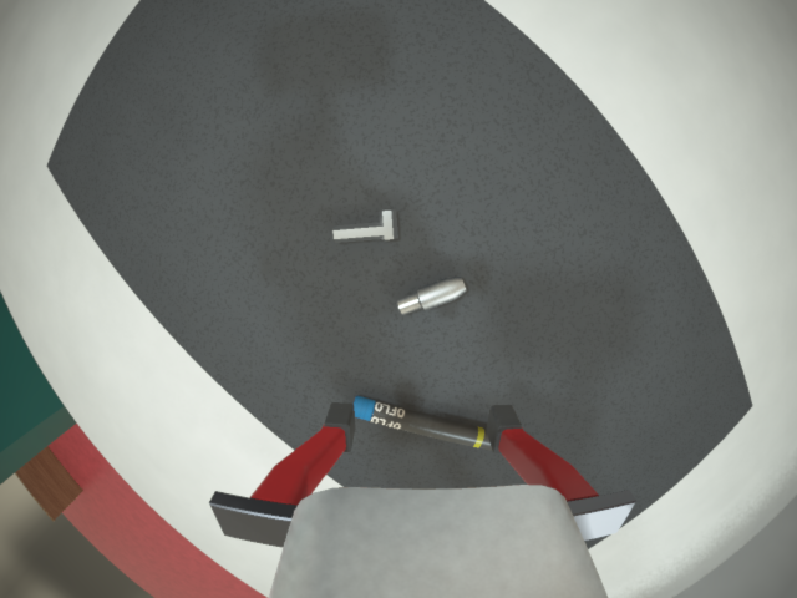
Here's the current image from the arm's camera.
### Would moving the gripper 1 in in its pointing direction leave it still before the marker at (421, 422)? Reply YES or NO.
YES

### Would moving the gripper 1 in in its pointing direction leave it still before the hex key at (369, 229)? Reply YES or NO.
YES

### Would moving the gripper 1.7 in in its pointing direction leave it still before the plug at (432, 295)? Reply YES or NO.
YES

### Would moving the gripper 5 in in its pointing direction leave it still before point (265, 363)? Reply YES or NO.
NO

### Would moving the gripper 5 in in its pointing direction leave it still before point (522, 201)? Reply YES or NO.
NO

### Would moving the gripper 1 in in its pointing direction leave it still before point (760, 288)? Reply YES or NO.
YES

